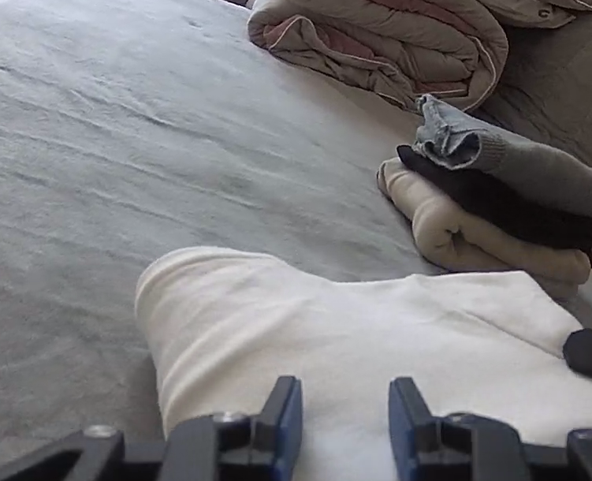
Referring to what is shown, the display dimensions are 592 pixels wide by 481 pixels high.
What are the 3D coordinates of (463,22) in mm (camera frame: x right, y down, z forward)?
(328, -437, 1088)

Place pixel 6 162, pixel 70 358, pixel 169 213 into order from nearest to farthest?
pixel 70 358
pixel 6 162
pixel 169 213

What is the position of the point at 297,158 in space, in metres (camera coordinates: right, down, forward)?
(0.001, -0.079, 0.574)

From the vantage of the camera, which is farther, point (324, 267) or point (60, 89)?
point (60, 89)

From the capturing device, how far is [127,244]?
320 millimetres

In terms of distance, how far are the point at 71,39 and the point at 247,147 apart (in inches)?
10.86

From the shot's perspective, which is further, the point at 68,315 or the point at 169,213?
the point at 169,213

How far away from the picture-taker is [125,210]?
1.165 feet

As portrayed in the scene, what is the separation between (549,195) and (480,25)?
29.25 inches

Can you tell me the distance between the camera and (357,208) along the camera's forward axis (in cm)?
52.3

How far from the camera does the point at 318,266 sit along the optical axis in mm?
404

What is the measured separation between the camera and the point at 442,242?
1.611 ft

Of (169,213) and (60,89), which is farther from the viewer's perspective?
(60,89)

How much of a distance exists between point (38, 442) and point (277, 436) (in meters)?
0.121

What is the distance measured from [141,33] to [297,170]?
0.397 metres

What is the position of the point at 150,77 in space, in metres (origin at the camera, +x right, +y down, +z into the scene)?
(-0.159, -0.175, 0.610)

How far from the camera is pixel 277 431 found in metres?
0.105

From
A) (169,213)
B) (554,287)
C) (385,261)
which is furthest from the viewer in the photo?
(554,287)

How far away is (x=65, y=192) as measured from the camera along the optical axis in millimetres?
340

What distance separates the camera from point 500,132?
484 millimetres

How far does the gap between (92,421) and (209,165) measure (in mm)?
298

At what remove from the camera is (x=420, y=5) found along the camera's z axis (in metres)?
1.063

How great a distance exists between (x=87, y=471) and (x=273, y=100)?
696 mm
